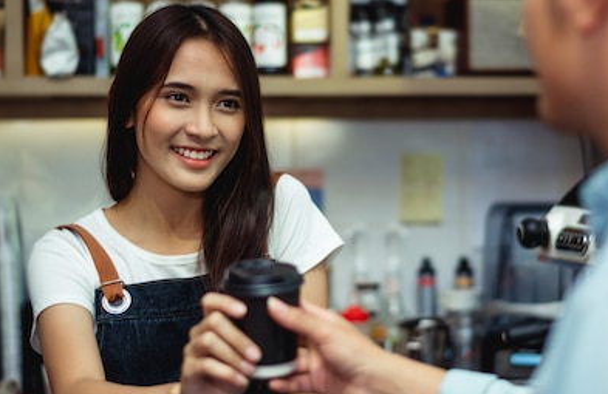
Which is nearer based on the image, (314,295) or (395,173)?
(314,295)

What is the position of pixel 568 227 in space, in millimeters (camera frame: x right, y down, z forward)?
(520, 61, 2265)

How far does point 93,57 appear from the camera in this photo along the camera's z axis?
2775 mm

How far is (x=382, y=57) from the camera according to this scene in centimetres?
289

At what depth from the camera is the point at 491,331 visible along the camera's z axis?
9.05 feet

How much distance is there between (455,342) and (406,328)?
0.16 meters

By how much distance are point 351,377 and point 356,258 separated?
6.05ft

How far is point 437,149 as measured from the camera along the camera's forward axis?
317 centimetres

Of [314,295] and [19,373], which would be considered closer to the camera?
[314,295]

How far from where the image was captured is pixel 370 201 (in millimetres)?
3135

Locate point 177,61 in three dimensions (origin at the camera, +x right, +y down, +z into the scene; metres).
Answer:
(-0.20, -0.21, 1.81)

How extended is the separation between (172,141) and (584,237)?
0.85 m

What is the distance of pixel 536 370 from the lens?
2338mm

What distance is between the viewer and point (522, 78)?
2.90 metres

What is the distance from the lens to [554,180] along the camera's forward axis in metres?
3.22

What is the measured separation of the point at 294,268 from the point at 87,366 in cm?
51

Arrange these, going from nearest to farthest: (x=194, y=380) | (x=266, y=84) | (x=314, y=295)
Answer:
(x=194, y=380) < (x=314, y=295) < (x=266, y=84)

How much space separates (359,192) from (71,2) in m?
0.90

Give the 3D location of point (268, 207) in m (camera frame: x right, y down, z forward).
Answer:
(-0.06, 0.02, 1.87)

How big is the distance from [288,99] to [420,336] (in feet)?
2.27

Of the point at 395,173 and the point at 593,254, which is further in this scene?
the point at 395,173

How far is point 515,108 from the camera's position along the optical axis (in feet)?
10.3

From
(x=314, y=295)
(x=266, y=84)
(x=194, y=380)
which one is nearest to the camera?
(x=194, y=380)
